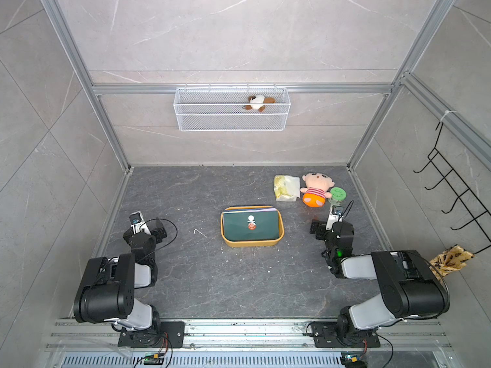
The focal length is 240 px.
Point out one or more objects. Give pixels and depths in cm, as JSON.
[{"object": "green round lid container", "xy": [338, 194], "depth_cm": 104.9}, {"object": "plush doll orange pink", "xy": [315, 193], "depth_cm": 104.3}]
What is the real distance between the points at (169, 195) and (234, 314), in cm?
58.0
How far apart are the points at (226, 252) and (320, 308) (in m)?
0.378
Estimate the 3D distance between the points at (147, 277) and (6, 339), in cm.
37.0
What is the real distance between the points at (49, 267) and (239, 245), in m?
0.639
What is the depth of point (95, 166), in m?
0.999
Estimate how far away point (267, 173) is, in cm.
119.8
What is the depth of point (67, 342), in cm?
74.0
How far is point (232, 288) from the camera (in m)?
0.844
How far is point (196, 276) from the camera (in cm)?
87.3
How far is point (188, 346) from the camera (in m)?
0.738
